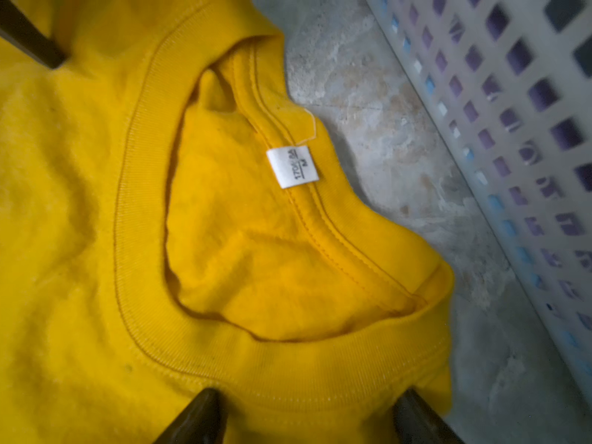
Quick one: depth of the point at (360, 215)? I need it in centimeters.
Estimated at 9.9 cm.

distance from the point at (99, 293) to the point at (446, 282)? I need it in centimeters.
Around 13.4 cm, point to point.

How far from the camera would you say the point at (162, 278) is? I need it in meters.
Close to 0.096 m.

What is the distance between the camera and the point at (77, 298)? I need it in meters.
It's roughly 0.097 m from the lens.

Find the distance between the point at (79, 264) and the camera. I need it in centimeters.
Around 9.9 cm.

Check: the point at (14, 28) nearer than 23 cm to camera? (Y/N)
Y

